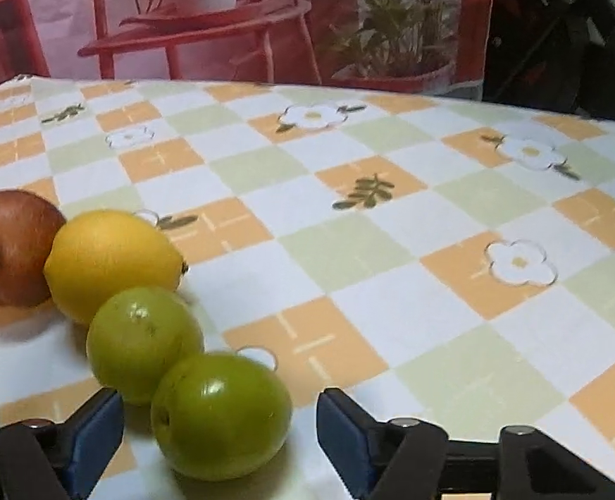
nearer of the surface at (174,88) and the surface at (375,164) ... surface at (375,164)
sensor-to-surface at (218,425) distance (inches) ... 5.7
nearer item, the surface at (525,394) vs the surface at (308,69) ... surface at (525,394)
